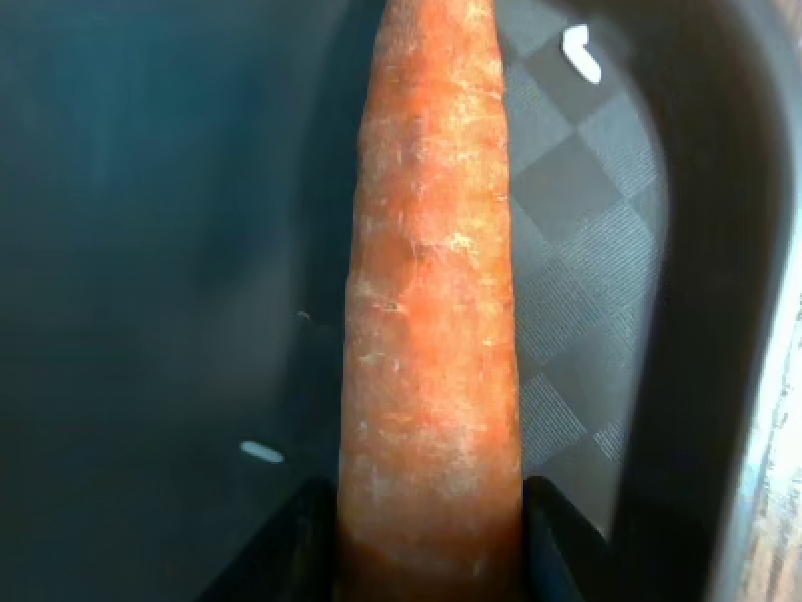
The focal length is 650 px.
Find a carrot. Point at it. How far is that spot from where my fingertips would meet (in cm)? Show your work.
Where the fingertips would meet: at (413, 512), depth ~ 9.5 cm
Carrot: at (429, 449), depth ~ 7.6 cm
Ahead = object depth - fingertip depth = 7.6 - 9.5 = -1.9 cm
Right of the fingertips ~ 0.2 cm
Down from the fingertips ~ -1.4 cm
Distance = sqrt(ahead**2 + right**2 + down**2) = sqrt((-1.9)**2 + 0.2**2 + (-1.4)**2) = 2.4 cm
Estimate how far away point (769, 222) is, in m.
0.079
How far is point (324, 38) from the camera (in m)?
0.094
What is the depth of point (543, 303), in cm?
9.6
